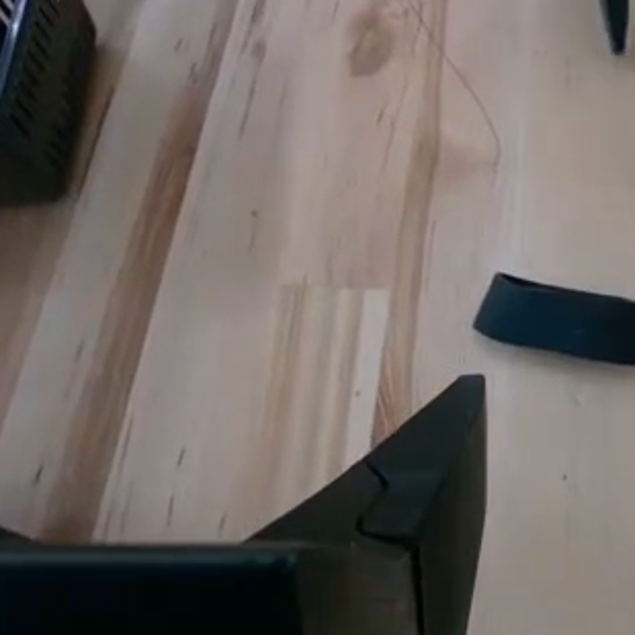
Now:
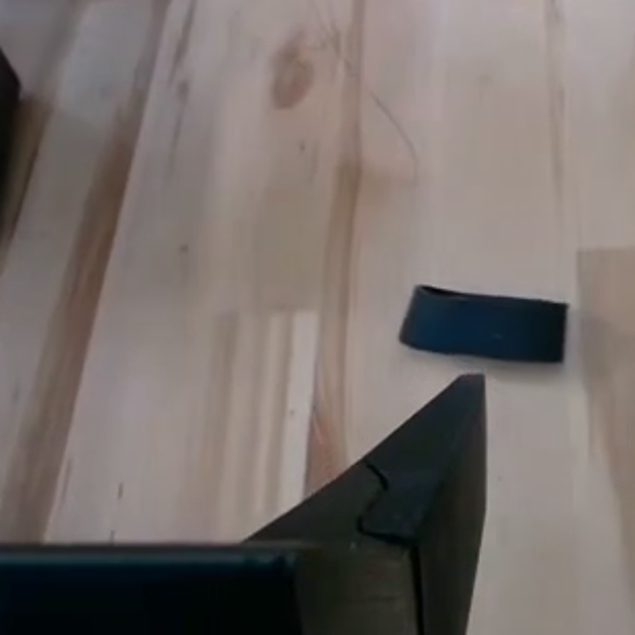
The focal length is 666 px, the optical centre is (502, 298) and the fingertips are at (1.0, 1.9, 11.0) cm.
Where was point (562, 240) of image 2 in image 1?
out of view
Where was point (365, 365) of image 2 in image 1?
[434, 351]
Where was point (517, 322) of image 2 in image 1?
[598, 320]
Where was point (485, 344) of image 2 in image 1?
[564, 340]
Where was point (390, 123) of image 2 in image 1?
[472, 100]
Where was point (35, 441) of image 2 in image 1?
[97, 401]
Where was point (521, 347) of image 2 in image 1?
[601, 346]
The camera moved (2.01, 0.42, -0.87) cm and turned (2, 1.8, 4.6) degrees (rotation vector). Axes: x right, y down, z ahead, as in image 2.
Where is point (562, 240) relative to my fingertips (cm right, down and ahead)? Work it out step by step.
Match in image 1: out of view, so can't triangulate
Depth by eye ≈ 24.6 cm
Right of the camera = (x - centre x) * depth / focal length = (562 - 502) * 24.6 / 666 = 2.2 cm
Down from the camera = (y - centre y) * depth / focal length = (240 - 298) * 24.6 / 666 = -2.1 cm
Offset = (right, down, depth) - fingertips = (2.2, -2.1, 24.6) - (1.0, 1.9, 11.0) = (1.2, -4.0, 13.6) cm
Between the fingers? no
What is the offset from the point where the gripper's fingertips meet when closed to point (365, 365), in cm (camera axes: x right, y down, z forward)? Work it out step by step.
Match in image 1: (434, 351)
Lens distortion: small
With the camera's turn undone = (434, 351) rotated by (-2, -1.8, -4.6) degrees = (418, 381)
Disparity in x = 418 - 365 = 53 px
Pixels from centre = 418 - 502 = -84 px
Depth = (focal length * move right - pixels from centre * move ahead) / disparity = (666 * 2.01 - (-84) * (-0.87)) / 53 = (1338.66 - 73.08) / 53 = 1265.58 / 53 = 23.9 cm
Right of the camera = (x - centre x) * depth / focal length = (365 - 502) * 23.9 / 666 = -4.9 cm
Down from the camera = (y - centre y) * depth / focal length = (365 - 298) * 23.9 / 666 = 2.4 cm
Offset = (right, down, depth) - fingertips = (-4.9, 2.4, 23.9) - (1.0, 1.9, 11.0) = (-5.9, 0.5, 12.9) cm
Between the fingers? no
